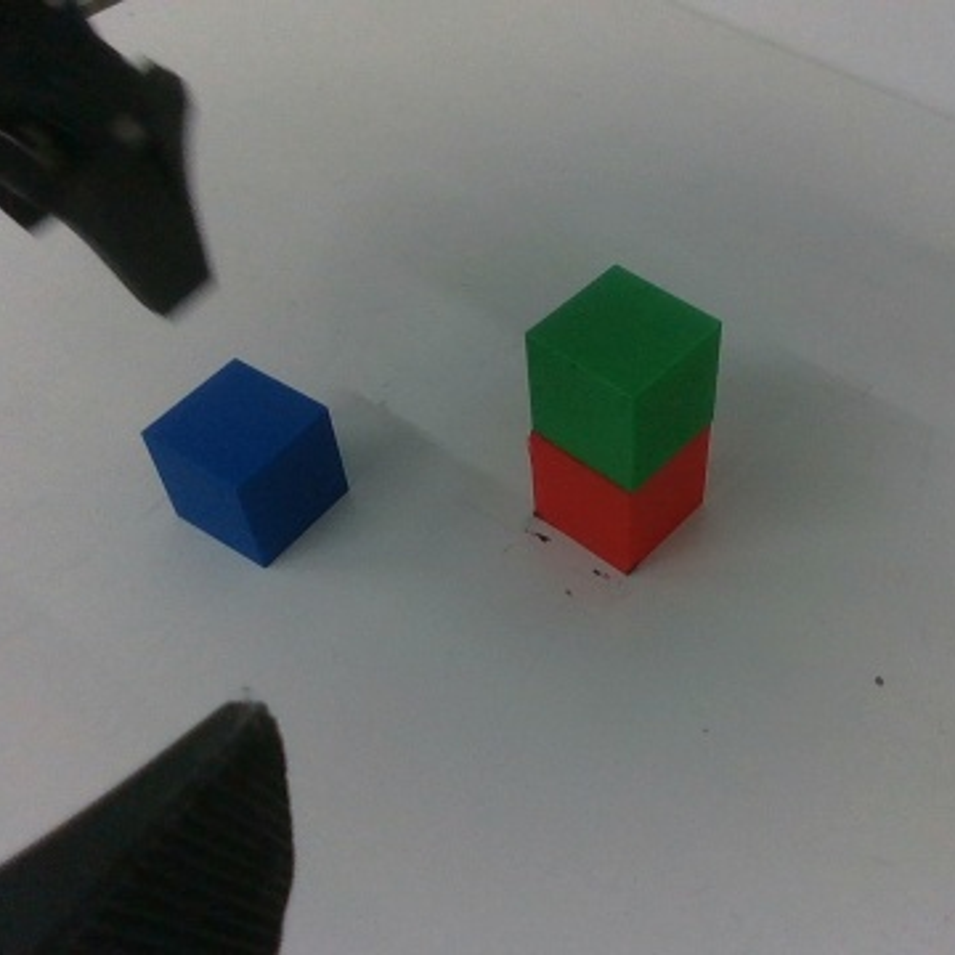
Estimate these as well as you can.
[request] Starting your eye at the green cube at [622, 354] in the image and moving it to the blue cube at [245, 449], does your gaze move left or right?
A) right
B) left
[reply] B) left
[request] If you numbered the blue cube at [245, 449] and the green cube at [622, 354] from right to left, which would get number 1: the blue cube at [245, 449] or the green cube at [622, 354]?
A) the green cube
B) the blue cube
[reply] A) the green cube
